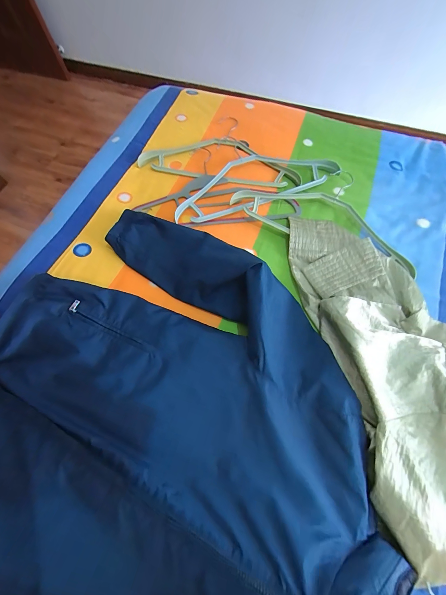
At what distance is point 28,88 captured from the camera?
1420 mm

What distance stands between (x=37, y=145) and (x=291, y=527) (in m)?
1.87

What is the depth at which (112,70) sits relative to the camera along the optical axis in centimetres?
147.2

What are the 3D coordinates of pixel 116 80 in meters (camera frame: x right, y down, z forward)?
(-0.620, -1.263, 1.484)

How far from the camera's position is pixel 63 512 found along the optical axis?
1.101ft

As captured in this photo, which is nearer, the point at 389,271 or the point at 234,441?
the point at 234,441

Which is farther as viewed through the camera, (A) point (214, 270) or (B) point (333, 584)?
(A) point (214, 270)

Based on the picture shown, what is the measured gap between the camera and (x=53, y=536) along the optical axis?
12.85 inches

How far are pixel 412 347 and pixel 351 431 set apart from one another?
17.2 cm

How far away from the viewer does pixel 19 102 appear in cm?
142.7

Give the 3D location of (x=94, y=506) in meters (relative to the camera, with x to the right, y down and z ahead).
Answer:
(-0.169, 0.274, 0.334)

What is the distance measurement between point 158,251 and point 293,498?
1.524ft

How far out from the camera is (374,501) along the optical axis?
338mm

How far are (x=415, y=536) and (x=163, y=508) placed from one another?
317mm

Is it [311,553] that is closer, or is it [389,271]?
[311,553]

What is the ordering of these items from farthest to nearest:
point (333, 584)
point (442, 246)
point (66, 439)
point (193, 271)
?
1. point (442, 246)
2. point (193, 271)
3. point (66, 439)
4. point (333, 584)

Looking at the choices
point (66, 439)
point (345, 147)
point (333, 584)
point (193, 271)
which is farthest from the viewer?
point (345, 147)

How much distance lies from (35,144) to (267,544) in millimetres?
1875

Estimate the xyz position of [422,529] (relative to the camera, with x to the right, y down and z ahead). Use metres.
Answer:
(0.248, 0.287, 0.316)

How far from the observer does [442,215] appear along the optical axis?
55.9cm

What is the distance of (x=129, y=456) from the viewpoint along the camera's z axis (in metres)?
0.35

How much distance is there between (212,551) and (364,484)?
8.29 inches

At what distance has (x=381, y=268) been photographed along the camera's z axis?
1.621 ft
